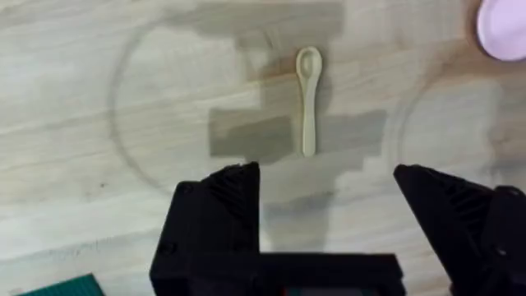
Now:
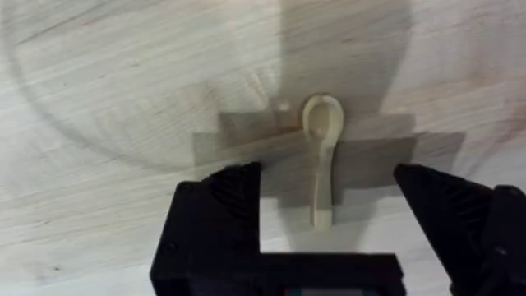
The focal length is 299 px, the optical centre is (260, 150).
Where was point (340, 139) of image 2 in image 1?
[319, 81]
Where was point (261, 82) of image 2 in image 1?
[271, 37]
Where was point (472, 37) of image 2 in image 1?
[392, 18]
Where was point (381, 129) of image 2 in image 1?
[345, 75]
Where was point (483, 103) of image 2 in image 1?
[406, 61]
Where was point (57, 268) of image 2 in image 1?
[102, 185]
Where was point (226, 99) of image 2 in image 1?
[249, 47]
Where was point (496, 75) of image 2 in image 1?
[410, 42]
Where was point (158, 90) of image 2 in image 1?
[208, 38]
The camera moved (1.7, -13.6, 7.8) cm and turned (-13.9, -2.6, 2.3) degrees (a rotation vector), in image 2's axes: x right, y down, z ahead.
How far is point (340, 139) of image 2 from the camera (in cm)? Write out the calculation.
Same point in image 1: (319, 81)
Lens distortion: small
Corrected for the turn = (319, 81) rotated by (13.9, 2.6, -2.3) degrees = (335, -6)
Parallax in y = -6 - 139 = -145 px
Pixels from centre = -6 - 150 = -156 px
Depth = (focal length × move down - pixels from centre × move ahead) / parallax = (299 × (-13.6) - (-156) × 7.8) / (-145) = (-4066.4 - (-1216.8)) / (-145) = -2849.6 / (-145) = 19.7 cm
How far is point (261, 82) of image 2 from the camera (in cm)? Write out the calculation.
Same point in image 1: (271, 37)
Lens distortion: small
Corrected for the turn = (271, 37) rotated by (13.9, 2.6, -2.3) degrees = (280, -57)
Parallax in y = -57 - 82 = -139 px
Pixels from centre = -57 - 150 = -207 px
Depth = (focal length × move down - pixels from centre × move ahead) / parallax = (299 × (-13.6) - (-207) × 7.8) / (-139) = (-4066.4 - (-1614.6)) / (-139) = -2451.8 / (-139) = 17.6 cm
